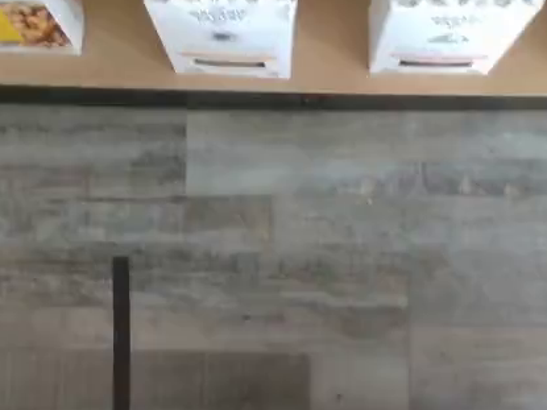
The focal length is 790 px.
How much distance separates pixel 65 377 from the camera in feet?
2.807

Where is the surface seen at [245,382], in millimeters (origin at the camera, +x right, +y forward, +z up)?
(-30, 850, -193)

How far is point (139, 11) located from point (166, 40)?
12.4 centimetres

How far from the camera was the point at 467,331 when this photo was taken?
85.2 cm

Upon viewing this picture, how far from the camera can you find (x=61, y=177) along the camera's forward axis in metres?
0.890

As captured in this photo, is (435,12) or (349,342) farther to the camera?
(349,342)

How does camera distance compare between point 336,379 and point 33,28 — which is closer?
point 33,28

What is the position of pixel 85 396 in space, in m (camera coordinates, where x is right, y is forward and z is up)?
(-0.205, 0.852, -0.208)

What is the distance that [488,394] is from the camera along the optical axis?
84.0 cm

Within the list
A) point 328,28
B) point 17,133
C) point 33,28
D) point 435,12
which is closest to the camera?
point 435,12

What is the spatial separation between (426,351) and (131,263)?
33.6cm

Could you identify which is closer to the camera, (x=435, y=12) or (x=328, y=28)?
(x=435, y=12)

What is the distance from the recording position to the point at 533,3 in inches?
25.54

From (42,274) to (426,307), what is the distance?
16.63 inches

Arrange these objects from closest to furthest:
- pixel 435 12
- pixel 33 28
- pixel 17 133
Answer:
pixel 435 12
pixel 33 28
pixel 17 133

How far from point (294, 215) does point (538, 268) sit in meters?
0.269

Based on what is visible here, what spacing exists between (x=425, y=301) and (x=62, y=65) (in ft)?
1.497

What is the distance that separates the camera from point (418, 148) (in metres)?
0.887

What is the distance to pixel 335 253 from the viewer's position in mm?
870

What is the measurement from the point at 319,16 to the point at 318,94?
79mm

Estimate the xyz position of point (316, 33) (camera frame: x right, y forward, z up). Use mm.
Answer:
(45, 837, 176)

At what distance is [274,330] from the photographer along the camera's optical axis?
858 millimetres

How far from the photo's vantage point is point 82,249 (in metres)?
0.877
